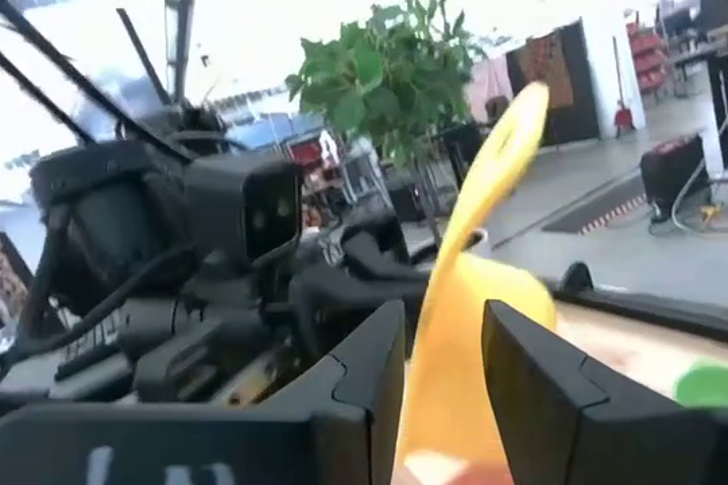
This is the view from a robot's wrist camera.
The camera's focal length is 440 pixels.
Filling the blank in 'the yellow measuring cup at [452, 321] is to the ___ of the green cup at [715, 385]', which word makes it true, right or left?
left

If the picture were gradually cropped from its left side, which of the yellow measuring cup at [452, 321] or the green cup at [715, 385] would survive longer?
the green cup

